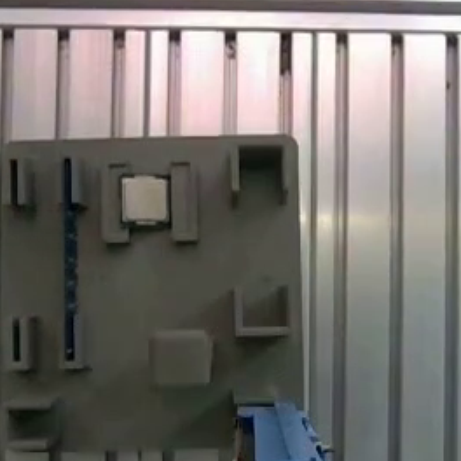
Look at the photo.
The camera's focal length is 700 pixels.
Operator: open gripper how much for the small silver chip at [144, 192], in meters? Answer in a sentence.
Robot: Edge to edge, the small silver chip at [144, 192] spans 0.031 meters.
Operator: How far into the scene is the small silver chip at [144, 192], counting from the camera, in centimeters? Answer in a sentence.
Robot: In camera coordinates, the small silver chip at [144, 192] has a depth of 47.5 centimeters.
